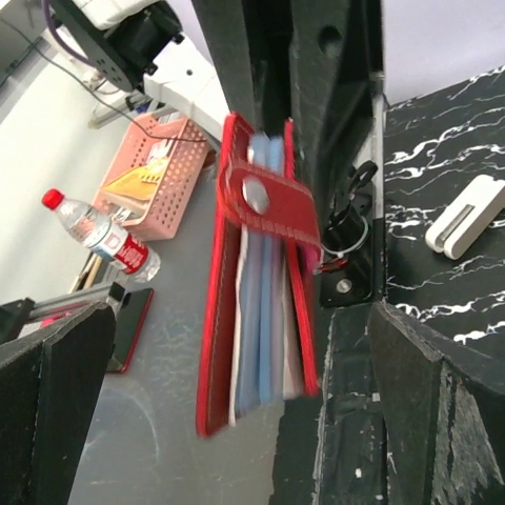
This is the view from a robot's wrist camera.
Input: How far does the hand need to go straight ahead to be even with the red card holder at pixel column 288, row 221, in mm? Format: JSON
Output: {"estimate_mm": 12}
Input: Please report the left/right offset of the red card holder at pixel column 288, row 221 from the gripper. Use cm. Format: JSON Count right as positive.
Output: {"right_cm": 1.6}
